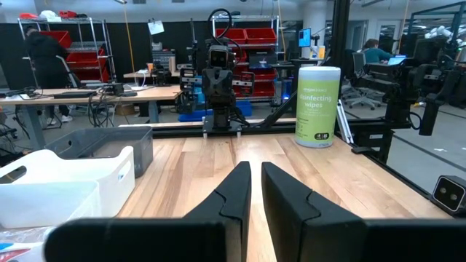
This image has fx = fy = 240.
[request] What's the approach-axis offset to the white bin near x=120, y=172 from the fingertips? No need to be exact. Say it as you would aloud.
[reply] Twenty-six centimetres.
[request] What lateral offset separates the white bin near x=120, y=172 from the gripper's fingertips? No need to be exact. Say it as you would aloud.
[reply] Twenty-one centimetres to the left.
